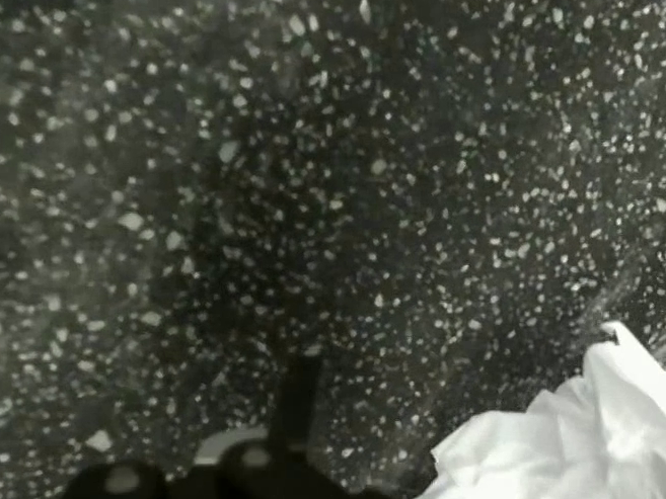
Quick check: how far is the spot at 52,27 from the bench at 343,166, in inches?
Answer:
~2.4 inches
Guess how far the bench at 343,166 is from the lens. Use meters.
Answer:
~0.163 meters
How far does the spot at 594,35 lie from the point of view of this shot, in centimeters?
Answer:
~16.9 centimeters
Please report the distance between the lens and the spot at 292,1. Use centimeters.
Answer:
~14.7 centimeters
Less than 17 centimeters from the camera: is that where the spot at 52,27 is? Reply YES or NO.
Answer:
YES
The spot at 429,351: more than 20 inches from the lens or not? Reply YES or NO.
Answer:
NO
